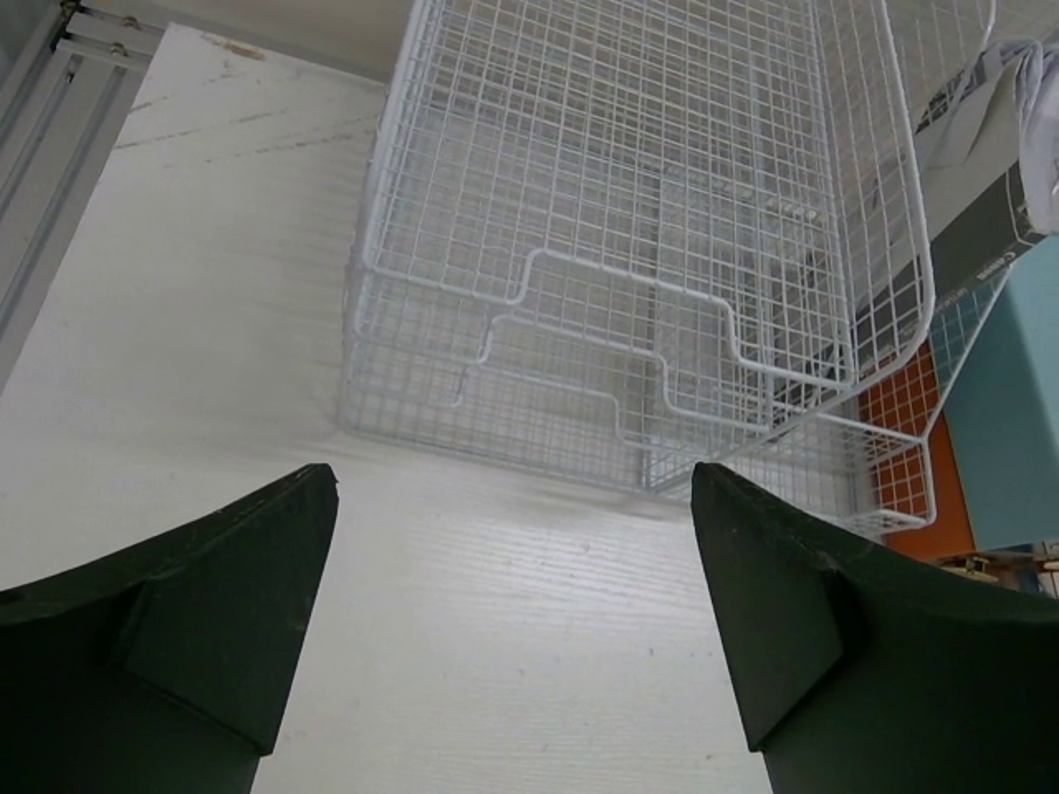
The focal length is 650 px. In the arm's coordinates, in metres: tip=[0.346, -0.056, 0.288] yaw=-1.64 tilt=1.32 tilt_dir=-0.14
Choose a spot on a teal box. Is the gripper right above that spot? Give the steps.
Teal box: at (1001, 412)
Spot straight below the gripper: (398, 613)
Error right in the image ≈ 0.374 m
Error up in the image ≈ 0.123 m
Image right, in the arm's axes = (cos(yaw), sin(yaw)) = (cos(-1.64), sin(-1.64)) = (-0.069, -0.998)
Image up, in the arm's axes = (-sin(yaw), cos(yaw)) = (0.998, -0.069)
Move = error right × image right + error up × image up = 0.374 × (-0.069, -0.998) + 0.123 × (0.998, -0.069) = (0.097, -0.382) m
Goal = tip + move = (0.346, -0.056) + (0.097, -0.382) = (0.443, -0.438) m
Distance to move = √(0.097² + (-0.382)²) = 0.394 m
Lined up (within 0.02 m)? 0.394 ≥ 0.02, so no
